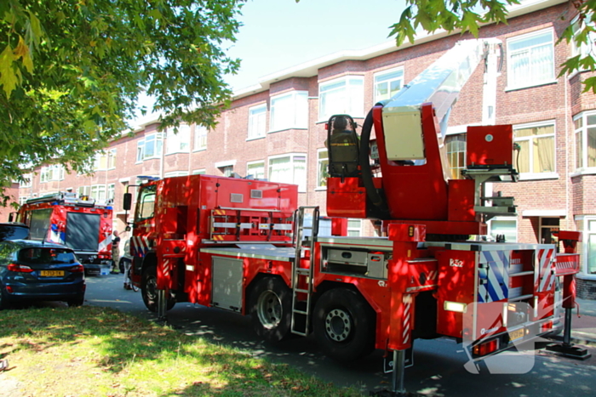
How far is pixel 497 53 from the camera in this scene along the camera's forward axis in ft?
29.1

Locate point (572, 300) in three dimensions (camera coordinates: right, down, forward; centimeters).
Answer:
(429, 160, 739)

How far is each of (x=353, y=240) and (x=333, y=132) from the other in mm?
1527

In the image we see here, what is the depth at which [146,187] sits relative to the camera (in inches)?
411

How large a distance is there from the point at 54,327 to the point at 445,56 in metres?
7.60

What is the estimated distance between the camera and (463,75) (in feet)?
24.4

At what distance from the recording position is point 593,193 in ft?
46.0

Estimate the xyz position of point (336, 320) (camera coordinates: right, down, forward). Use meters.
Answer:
(0.51, 1.61, 6.20)

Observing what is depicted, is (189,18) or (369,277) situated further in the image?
(189,18)

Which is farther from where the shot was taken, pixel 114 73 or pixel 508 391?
pixel 114 73

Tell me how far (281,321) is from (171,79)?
5.30 metres

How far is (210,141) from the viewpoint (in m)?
28.7

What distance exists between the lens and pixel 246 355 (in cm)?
645

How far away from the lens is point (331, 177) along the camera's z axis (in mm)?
6660

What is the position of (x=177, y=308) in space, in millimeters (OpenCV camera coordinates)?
(-2821, 2572, 11086)

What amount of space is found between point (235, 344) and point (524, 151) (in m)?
12.8

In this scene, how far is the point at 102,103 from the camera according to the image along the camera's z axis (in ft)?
23.6

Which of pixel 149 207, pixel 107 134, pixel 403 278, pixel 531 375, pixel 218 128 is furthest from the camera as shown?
pixel 218 128

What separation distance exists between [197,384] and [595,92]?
16.0 feet

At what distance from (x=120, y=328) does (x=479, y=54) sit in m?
7.70

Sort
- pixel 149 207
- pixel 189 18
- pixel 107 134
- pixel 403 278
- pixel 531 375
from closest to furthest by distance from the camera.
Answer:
1. pixel 403 278
2. pixel 531 375
3. pixel 189 18
4. pixel 149 207
5. pixel 107 134

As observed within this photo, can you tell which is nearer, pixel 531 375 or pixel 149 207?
pixel 531 375

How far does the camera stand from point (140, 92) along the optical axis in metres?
15.6
